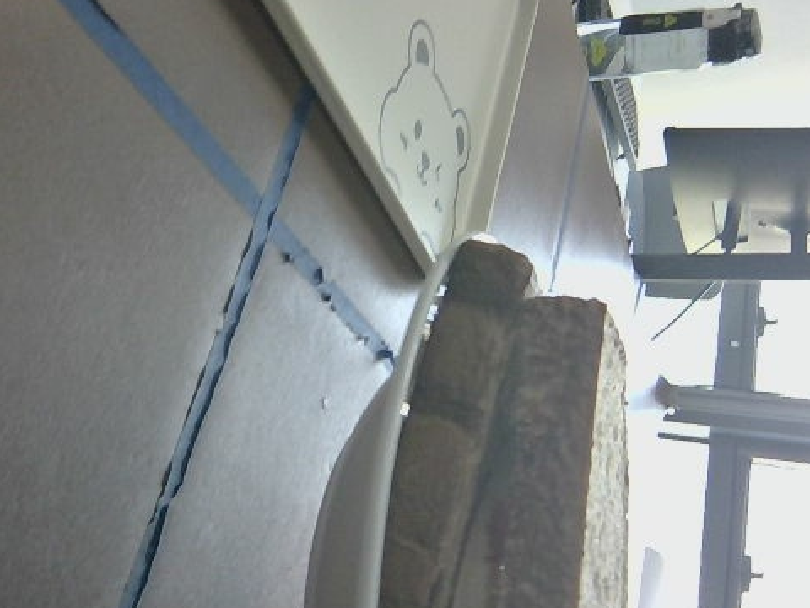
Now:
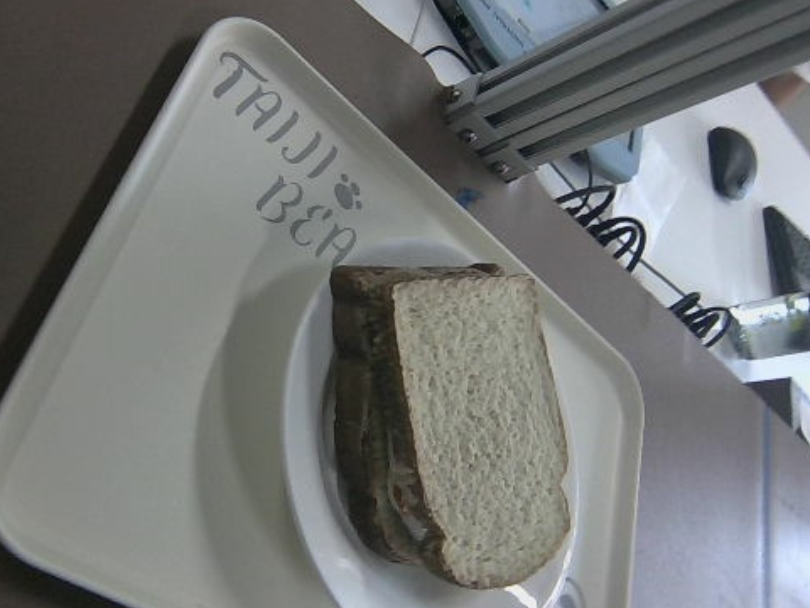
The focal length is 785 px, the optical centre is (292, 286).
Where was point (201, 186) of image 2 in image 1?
out of view
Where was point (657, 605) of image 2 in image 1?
[512, 183]
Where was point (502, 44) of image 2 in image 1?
out of view
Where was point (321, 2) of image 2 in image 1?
out of view
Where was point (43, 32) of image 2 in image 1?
out of view
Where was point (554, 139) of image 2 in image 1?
out of view
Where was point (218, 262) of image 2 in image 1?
out of view
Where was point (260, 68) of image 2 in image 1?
out of view
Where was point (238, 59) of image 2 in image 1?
out of view
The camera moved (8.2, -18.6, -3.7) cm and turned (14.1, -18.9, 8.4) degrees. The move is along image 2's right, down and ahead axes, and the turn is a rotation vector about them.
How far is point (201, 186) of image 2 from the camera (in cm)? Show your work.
In image 1: out of view, so can't triangulate
Estimated depth ≈ 35.5 cm
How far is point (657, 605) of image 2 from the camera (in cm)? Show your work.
In image 1: (512, 183)
Lens distortion: small
With the camera's turn undone = (512, 183) rotated by (-14.1, 18.9, -8.4) degrees = (823, 320)
Shift in y = 320 - 605 = -285 px
Pixels from centre = 320 - 286 = 34 px
Depth = (focal length · move down - pixels from centre · move ahead) / shift = (785 · (-18.6) - 34 · (-3.7)) / (-285) = (-14601 - (-125.8)) / (-285) = -14475.2 / (-285) = 50.8 cm
